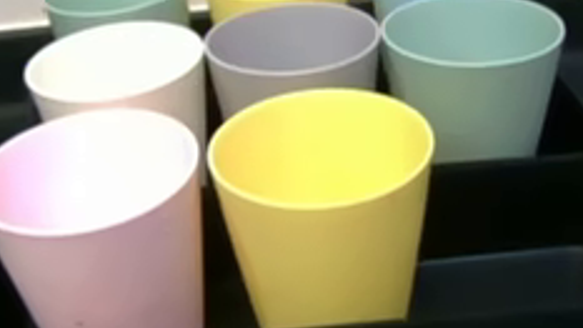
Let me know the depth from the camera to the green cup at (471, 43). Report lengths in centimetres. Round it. 38cm
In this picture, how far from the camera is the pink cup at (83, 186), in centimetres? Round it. 29cm
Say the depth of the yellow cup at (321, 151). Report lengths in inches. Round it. 12in
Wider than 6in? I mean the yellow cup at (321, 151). nope
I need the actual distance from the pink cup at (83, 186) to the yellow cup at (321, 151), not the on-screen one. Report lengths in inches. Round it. 3in
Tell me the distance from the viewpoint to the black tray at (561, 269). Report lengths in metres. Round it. 0.34m
